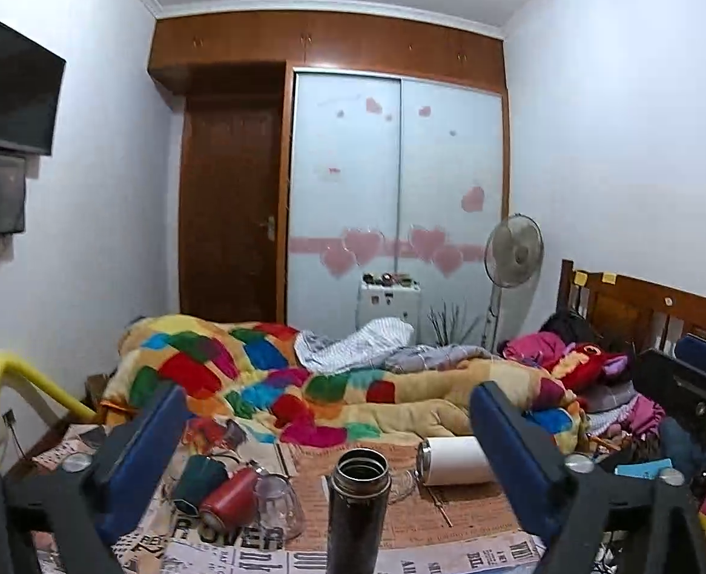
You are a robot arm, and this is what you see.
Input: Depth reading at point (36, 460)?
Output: 50.6 centimeters
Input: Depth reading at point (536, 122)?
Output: 200.3 centimeters
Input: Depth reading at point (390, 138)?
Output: 232.4 centimeters
